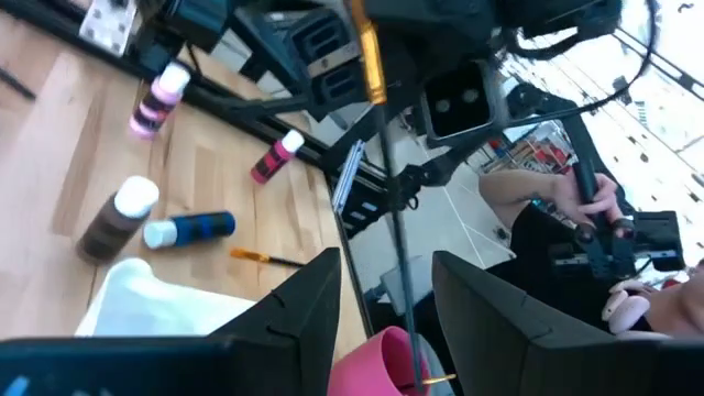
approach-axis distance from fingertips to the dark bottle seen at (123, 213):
7 in
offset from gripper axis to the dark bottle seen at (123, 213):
Left by 8 in / down by 2 in
